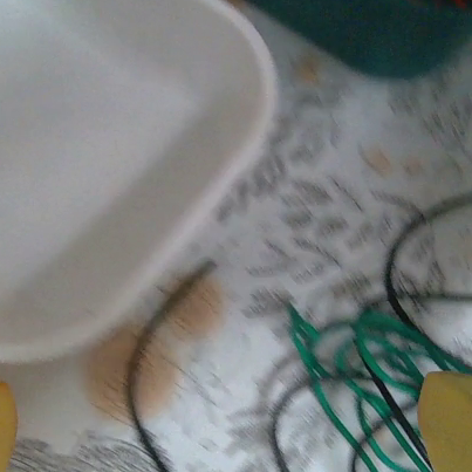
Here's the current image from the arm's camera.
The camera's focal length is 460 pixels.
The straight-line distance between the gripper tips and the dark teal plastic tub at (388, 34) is 18.3 centimetres.
